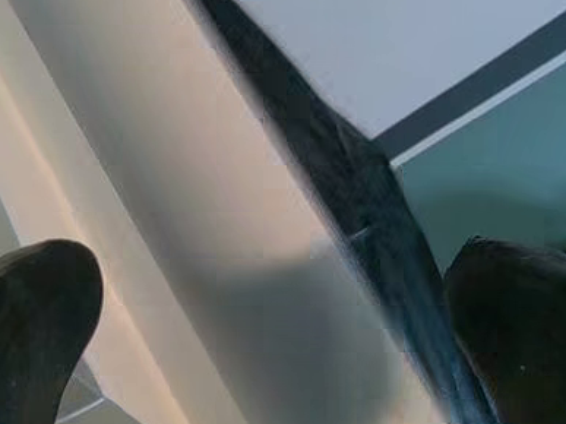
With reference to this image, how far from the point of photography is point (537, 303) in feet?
0.268

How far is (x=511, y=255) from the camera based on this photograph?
0.092 m

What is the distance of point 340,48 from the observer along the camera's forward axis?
753 millimetres

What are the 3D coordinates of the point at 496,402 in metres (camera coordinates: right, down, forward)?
(0.033, 0.029, 0.093)

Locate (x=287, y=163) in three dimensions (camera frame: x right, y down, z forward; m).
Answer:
(0.001, -0.011, 0.132)

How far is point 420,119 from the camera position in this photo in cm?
91.3

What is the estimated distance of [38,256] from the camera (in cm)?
7.8

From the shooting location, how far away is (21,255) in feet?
0.233

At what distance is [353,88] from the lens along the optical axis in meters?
0.815

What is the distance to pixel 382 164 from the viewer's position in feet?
2.609

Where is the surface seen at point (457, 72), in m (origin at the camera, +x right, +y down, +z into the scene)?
(0.241, -0.194, 0.861)

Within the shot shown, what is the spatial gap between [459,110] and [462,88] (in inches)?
1.76

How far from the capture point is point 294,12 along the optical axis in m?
0.690
